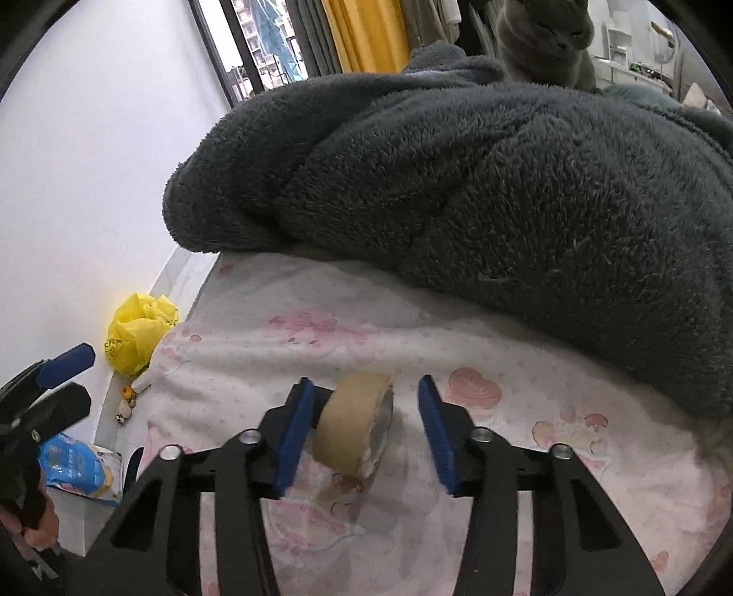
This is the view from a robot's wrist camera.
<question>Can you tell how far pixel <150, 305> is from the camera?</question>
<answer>That's 84.4 cm.</answer>
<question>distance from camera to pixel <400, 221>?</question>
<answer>Around 15.5 cm.</answer>
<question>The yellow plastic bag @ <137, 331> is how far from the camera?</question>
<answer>About 72.8 cm from the camera.</answer>
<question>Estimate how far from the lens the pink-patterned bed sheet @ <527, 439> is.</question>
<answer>11.1 cm, roughly.</answer>
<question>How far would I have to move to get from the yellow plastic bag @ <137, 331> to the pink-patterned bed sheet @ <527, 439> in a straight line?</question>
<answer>About 105.7 cm.</answer>
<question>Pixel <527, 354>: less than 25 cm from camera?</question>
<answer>yes</answer>
